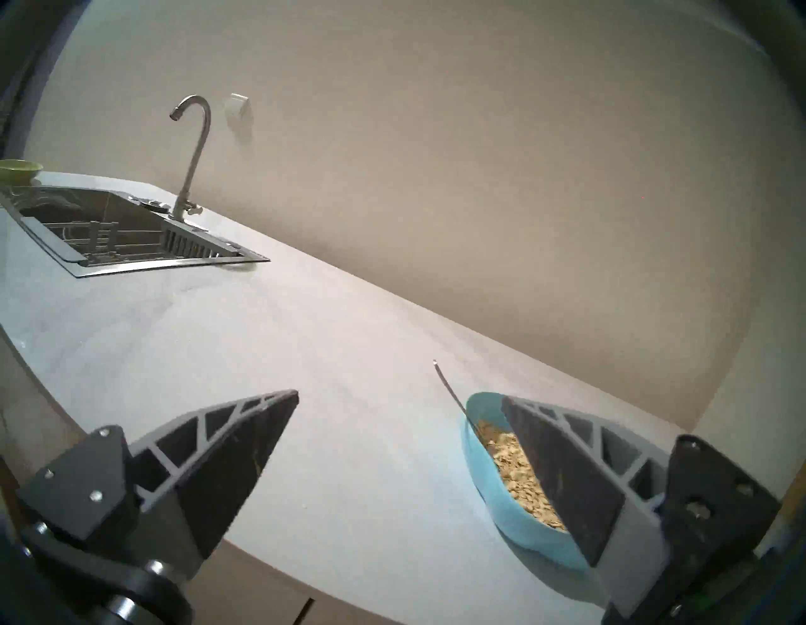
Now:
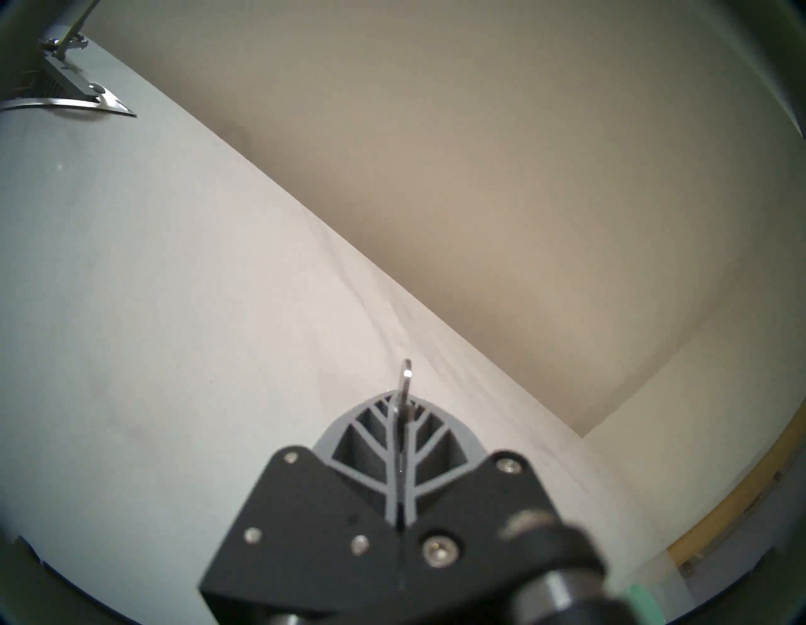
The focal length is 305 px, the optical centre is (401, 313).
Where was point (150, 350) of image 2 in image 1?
[358, 383]
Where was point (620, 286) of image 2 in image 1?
[674, 276]
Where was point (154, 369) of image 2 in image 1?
[364, 390]
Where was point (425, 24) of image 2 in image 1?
[436, 129]
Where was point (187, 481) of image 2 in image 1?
[396, 430]
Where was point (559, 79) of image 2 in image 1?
[554, 128]
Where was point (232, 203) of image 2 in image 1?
[350, 304]
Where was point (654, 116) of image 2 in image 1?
[645, 120]
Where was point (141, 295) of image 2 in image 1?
[341, 361]
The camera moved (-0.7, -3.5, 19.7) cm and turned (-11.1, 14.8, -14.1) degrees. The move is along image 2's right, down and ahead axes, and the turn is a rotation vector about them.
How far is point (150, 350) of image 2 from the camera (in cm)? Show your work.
Same point in image 1: (358, 383)
Lens distortion: too large to triangulate
Depth by eye ≈ 16.9 cm
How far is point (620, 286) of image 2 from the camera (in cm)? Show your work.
Same point in image 1: (674, 276)
Lens distortion: too large to triangulate
Depth by eye ≈ 100.7 cm
